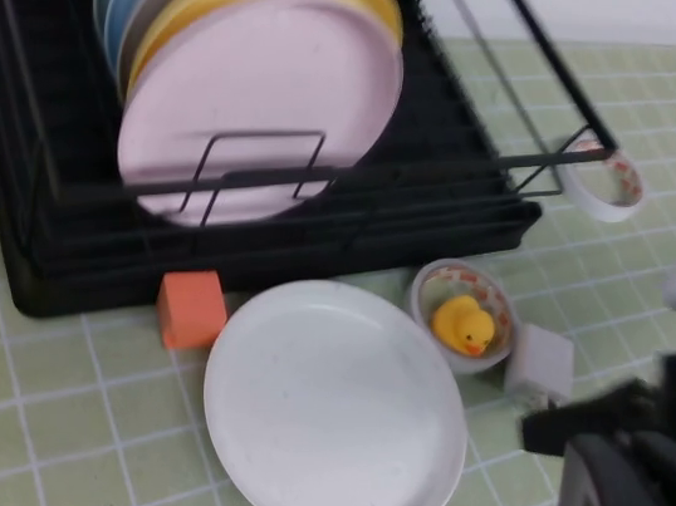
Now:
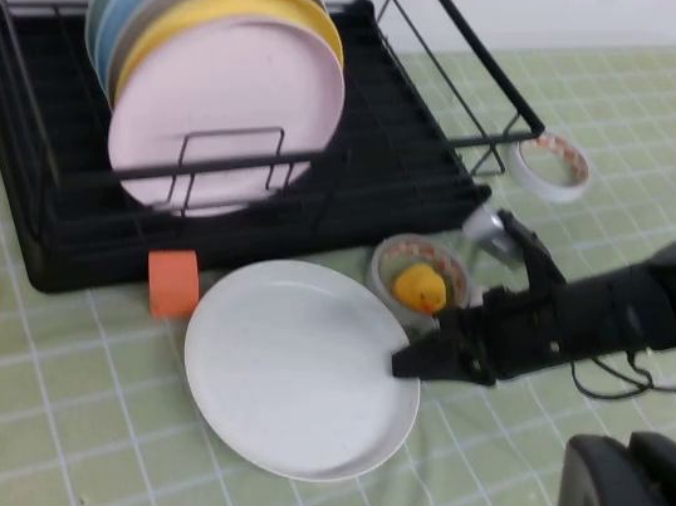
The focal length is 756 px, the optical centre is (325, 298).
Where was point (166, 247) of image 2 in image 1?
[183, 269]
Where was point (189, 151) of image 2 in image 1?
[213, 154]
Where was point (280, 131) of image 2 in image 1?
[320, 135]
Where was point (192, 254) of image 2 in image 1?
[214, 275]
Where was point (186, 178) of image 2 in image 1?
[208, 193]
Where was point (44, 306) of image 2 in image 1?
[32, 335]
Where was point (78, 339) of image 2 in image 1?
[71, 377]
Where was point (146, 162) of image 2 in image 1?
[161, 166]
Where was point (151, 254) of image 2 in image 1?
[167, 277]
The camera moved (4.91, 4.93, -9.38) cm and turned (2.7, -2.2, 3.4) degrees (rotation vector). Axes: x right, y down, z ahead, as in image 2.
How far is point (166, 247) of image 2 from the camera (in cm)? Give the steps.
In image 1: (183, 269)
Lens distortion: small
With the camera's turn undone = (183, 269) rotated by (-2.7, 2.2, -3.4) degrees = (212, 312)
Parallax in y = 312 − 247 = 65 px
Pixels from centre = 312 − 298 = 14 px
Depth = (focal length × move down − pixels from centre × move ahead) ÷ parallax = (756 × 4.93 − 14 × (-9.38)) ÷ 65 = (3727.08 − (-131.32)) ÷ 65 = 3858.4 ÷ 65 = 59.4 cm
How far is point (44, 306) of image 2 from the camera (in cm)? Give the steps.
In image 1: (32, 335)
Lens distortion: small
With the camera's turn undone = (32, 335) rotated by (-2.7, 2.2, -3.4) degrees = (68, 386)
Parallax in y = 386 − 306 = 80 px
Pixels from centre = 386 − 298 = 88 px
Depth = (focal length × move down − pixels from centre × move ahead) ÷ parallax = (756 × 4.93 − 88 × (-9.38)) ÷ 80 = (3727.08 − (-825.44)) ÷ 80 = 4552.52 ÷ 80 = 56.9 cm
